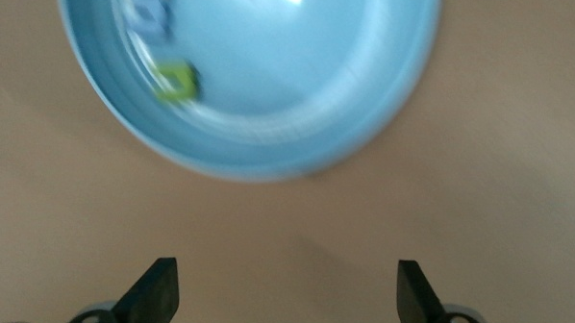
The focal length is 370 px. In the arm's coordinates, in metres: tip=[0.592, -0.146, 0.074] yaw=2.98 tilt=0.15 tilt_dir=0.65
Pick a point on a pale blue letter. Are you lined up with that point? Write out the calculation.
Pale blue letter: pixel (150, 1)
Where the gripper would land: (307, 212)
Offset right in the image ≈ -0.086 m
Offset up in the image ≈ 0.131 m
Image right, in the arm's axes = (cos(yaw), sin(yaw)) = (cos(2.98), sin(2.98)) = (-0.987, 0.161)
Image up, in the arm's axes = (-sin(yaw), cos(yaw)) = (-0.161, -0.987)
Move = offset right × image right + offset up × image up = -0.086 × (-0.987, 0.161) + 0.131 × (-0.161, -0.987) = (0.064, -0.143) m
New position = tip + move = (0.592, -0.146) + (0.064, -0.143) = (0.656, -0.289) m
Distance to move = √(0.064² + (-0.143)²) = 0.157 m
Lined up (within 0.02 m)? 0.157 ≥ 0.02, so no
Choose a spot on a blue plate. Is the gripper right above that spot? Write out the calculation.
Blue plate: pixel (288, 48)
Where the gripper would land: (307, 212)
Offset right in the image ≈ -0.009 m
Offset up in the image ≈ 0.103 m
Image right, in the arm's axes = (cos(yaw), sin(yaw)) = (cos(2.98), sin(2.98)) = (-0.987, 0.161)
Image up, in the arm's axes = (-sin(yaw), cos(yaw)) = (-0.161, -0.987)
Move = offset right × image right + offset up × image up = -0.009 × (-0.987, 0.161) + 0.103 × (-0.161, -0.987) = (-0.008, -0.103) m
New position = tip + move = (0.592, -0.146) + (-0.008, -0.103) = (0.584, -0.249) m
Distance to move = √((-0.008)² + (-0.103)²) = 0.103 m
Lined up (within 0.02 m)? 0.103 ≥ 0.02, so no
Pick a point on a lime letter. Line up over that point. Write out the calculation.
Lime letter: pixel (176, 83)
Where the gripper would land: (307, 212)
Offset right in the image ≈ -0.076 m
Offset up in the image ≈ 0.085 m
Image right, in the arm's axes = (cos(yaw), sin(yaw)) = (cos(2.98), sin(2.98)) = (-0.987, 0.161)
Image up, in the arm's axes = (-sin(yaw), cos(yaw)) = (-0.161, -0.987)
Move = offset right × image right + offset up × image up = -0.076 × (-0.987, 0.161) + 0.085 × (-0.161, -0.987) = (0.061, -0.096) m
New position = tip + move = (0.592, -0.146) + (0.061, -0.096) = (0.653, -0.242) m
Distance to move = √(0.061² + (-0.096)²) = 0.114 m
Lined up before moving (within 0.02 m)? 0.114 ≥ 0.02, so no
